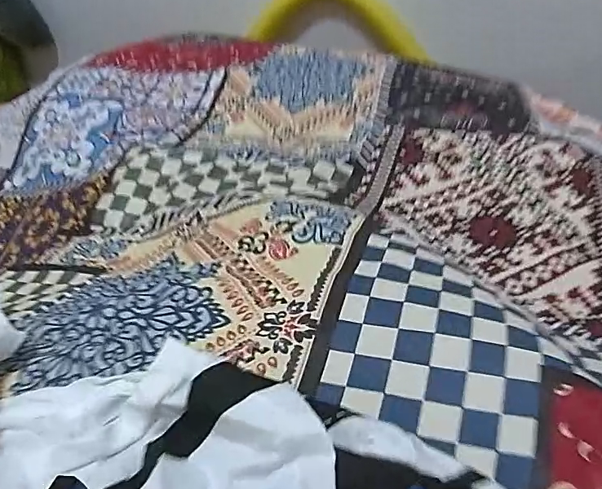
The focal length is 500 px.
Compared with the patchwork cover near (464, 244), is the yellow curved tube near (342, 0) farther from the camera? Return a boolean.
True

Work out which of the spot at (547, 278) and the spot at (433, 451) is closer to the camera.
It looks like the spot at (433, 451) is nearer.

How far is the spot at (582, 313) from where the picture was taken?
Approximately 0.285 meters.

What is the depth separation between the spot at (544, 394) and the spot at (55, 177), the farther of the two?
The spot at (55, 177) is 0.296 meters farther back.

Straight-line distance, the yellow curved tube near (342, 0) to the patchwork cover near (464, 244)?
They're about 1.030 meters apart.

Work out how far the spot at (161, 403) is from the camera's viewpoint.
Depth: 0.172 meters.

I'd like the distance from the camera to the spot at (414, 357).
It's 0.190 meters away.

